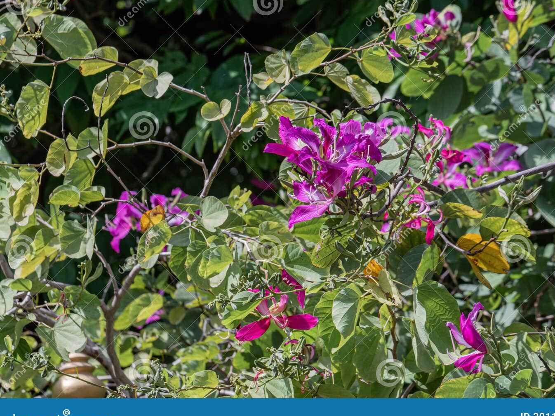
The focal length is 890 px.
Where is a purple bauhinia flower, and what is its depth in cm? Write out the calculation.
Position in the image: (327, 161)
Edge pixels: (293, 189), (381, 124)
Size in pixels = √((381 - 293)² + (189 - 124)²) = 109 px
Physical size ≈ 13.0 cm
Distance = focal length × physical size / size in pixels = 890 × 13.0 / 109 = 106.1 cm
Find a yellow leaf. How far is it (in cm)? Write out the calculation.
Position in the image: (483, 254)
Edge pixels: (460, 237), (507, 271)
Size in pixels = √((507 - 460)² + (271 - 237)²) = 58 px
Physical size ≈ 7.8 cm
Distance = focal length × physical size / size in pixels = 890 × 7.8 / 58 = 119.7 cm
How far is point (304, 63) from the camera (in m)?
1.207
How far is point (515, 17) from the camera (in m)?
1.659
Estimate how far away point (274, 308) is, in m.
1.165
